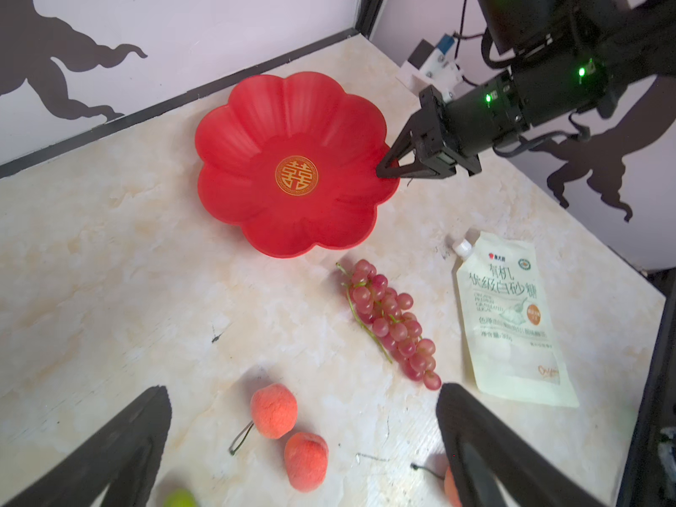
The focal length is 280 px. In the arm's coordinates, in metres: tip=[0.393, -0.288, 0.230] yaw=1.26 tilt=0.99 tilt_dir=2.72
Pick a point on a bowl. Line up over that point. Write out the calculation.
Bowl: pixel (269, 132)
Going straight down, the gripper lands at: (261, 410)
Error right in the image ≈ -0.009 m (as if seen from straight overhead; perspective puts the point's pixel right of the landing spot)
Error up in the image ≈ 0.329 m
Image right, in the arm's axes = (cos(yaw), sin(yaw)) = (cos(1.26), sin(1.26)) = (0.306, 0.952)
Image up, in the arm's axes = (-sin(yaw), cos(yaw)) = (-0.952, 0.306)
Move = error right × image right + error up × image up = -0.009 × (0.306, 0.952) + 0.329 × (-0.952, 0.306) = (-0.316, 0.092) m
Target = tip + move = (0.393, -0.288) + (-0.316, 0.092) = (0.077, -0.196) m
Distance to move = √((-0.316)² + 0.092²) = 0.329 m
Lined up before moving (within 0.02 m)? 0.329 ≥ 0.02, so no
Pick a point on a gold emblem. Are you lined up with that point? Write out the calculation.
Gold emblem: pixel (297, 175)
Going straight down, the gripper lands at: (261, 410)
Error right in the image ≈ 0.034 m
Error up in the image ≈ 0.270 m
Image right, in the arm's axes = (cos(yaw), sin(yaw)) = (cos(1.26), sin(1.26)) = (0.306, 0.952)
Image up, in the arm's axes = (-sin(yaw), cos(yaw)) = (-0.952, 0.306)
Move = error right × image right + error up × image up = 0.034 × (0.306, 0.952) + 0.270 × (-0.952, 0.306) = (-0.247, 0.115) m
Target = tip + move = (0.393, -0.288) + (-0.247, 0.115) = (0.146, -0.173) m
Distance to move = √((-0.247)² + 0.115²) = 0.272 m
Lined up (within 0.02 m)? 0.272 ≥ 0.02, so no
